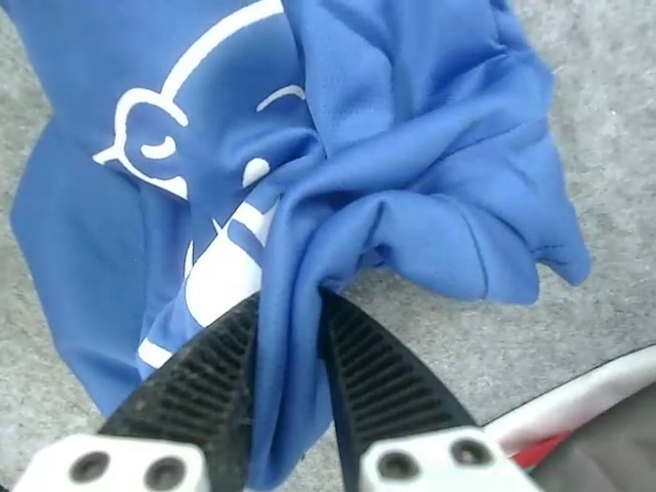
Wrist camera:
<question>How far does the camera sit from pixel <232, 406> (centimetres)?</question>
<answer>Approximately 8.9 cm</answer>
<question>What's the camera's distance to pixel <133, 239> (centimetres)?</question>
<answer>Approximately 16.2 cm</answer>
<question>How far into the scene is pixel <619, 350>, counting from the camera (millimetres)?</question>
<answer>Approximately 191 mm</answer>
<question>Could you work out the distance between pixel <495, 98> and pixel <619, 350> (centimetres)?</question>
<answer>Approximately 12.8 cm</answer>
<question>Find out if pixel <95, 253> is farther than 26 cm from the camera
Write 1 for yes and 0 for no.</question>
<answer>0</answer>
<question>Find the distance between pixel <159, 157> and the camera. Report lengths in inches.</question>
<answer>Approximately 5.8 in</answer>
